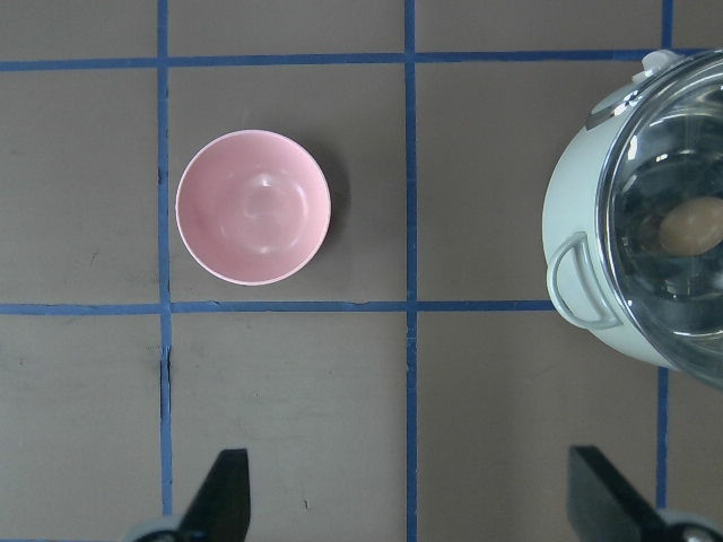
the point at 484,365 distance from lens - 503mm
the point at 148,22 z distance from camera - 507mm
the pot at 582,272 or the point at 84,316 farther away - The point at 84,316
